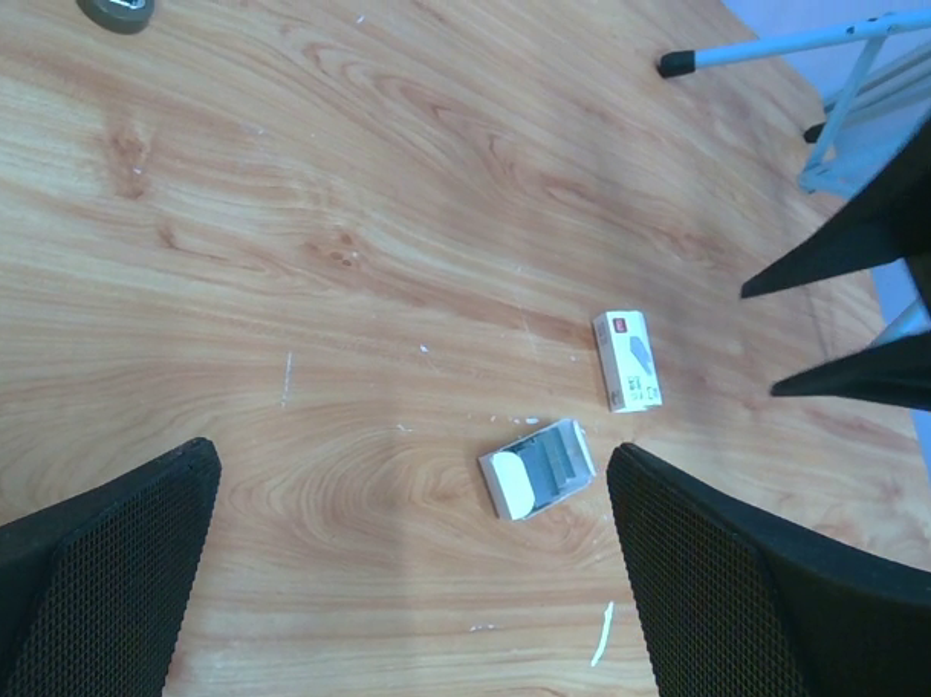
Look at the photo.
[request] In order to align with the small white box at pixel (633, 390), should the arm translate left or right?
[reply] Right.
[request] What distance separates the small white box at pixel (633, 390) from the camera?
[reply] About 36 centimeters.
